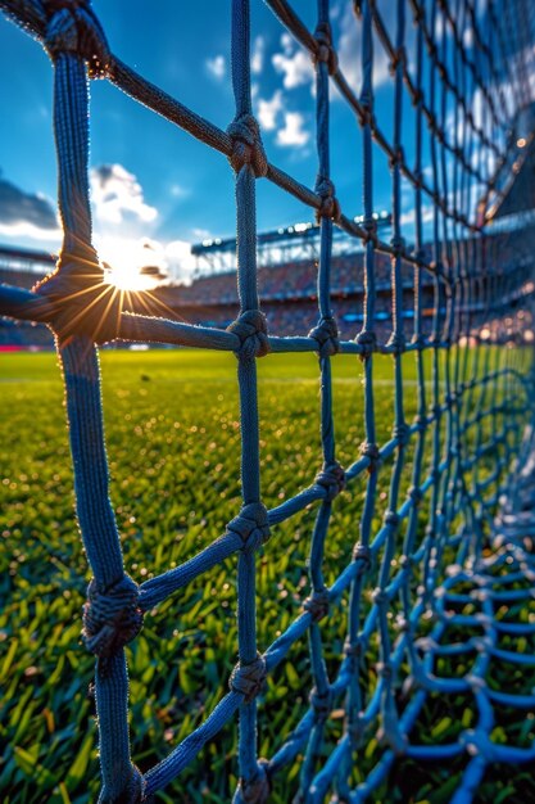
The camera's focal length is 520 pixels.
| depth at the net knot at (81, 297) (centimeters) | 10.0 |
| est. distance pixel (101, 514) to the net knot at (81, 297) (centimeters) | 4.5 |
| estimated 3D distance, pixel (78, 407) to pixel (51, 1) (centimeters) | 7.5 |
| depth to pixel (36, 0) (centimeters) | 9.4 |
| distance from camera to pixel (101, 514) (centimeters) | 10.9 |
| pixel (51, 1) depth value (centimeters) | 9.5 |
